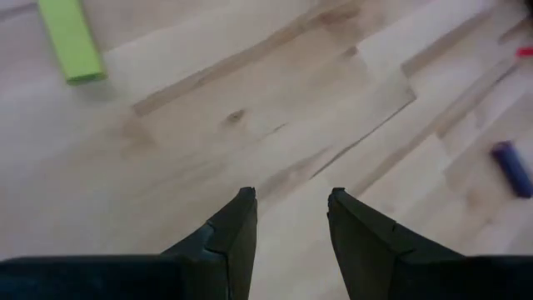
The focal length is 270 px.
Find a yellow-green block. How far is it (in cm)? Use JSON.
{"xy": [62, 12], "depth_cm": 18.5}
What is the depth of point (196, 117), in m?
0.222
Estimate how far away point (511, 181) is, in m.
0.343
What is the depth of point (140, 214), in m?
0.201
